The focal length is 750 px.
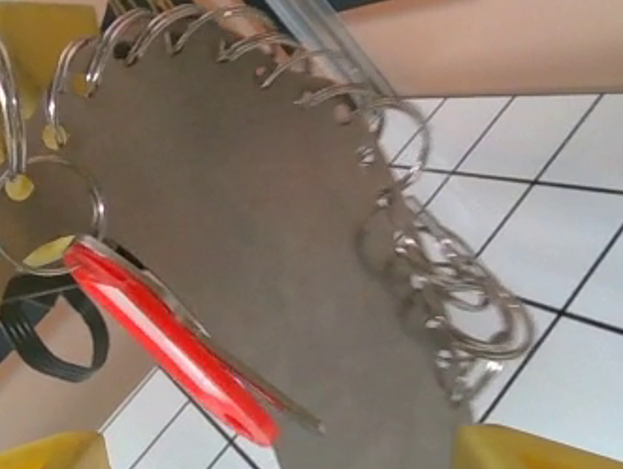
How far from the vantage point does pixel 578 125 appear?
0.601 meters

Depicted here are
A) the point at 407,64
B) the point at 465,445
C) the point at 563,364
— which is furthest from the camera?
the point at 407,64

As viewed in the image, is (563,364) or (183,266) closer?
(183,266)

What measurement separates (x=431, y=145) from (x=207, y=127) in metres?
0.634

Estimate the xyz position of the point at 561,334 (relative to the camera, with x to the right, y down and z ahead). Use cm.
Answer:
(15.2, 6.0, 46.6)

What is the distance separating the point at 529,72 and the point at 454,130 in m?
0.088

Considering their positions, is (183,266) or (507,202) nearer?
(183,266)

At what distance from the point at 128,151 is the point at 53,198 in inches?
0.55

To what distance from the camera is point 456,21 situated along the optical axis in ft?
2.327

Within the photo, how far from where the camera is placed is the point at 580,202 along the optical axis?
0.538 metres

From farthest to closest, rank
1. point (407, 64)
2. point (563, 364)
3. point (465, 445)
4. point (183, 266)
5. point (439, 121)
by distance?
point (407, 64) > point (439, 121) > point (563, 364) > point (183, 266) > point (465, 445)

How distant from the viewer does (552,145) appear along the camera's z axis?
0.606 m

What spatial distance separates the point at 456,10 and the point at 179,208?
2.077 ft

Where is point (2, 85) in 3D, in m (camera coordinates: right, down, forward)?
(-0.047, -0.023, 0.110)

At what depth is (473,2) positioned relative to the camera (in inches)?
26.34

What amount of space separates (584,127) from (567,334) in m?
0.205

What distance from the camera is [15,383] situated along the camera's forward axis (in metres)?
0.764

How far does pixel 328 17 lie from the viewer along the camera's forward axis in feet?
2.803

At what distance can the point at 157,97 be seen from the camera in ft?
0.382

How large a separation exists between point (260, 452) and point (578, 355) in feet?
0.830

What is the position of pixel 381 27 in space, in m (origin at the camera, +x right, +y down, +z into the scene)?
(0.076, -0.228, 0.811)

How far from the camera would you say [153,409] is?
0.729m

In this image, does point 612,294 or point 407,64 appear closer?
point 612,294
